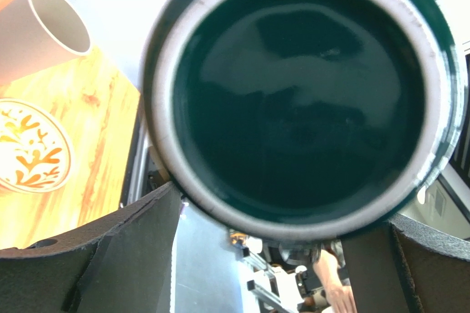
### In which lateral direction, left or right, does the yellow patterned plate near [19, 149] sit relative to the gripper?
Left

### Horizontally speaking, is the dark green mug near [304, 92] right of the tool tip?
Yes

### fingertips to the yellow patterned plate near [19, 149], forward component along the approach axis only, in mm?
153 mm

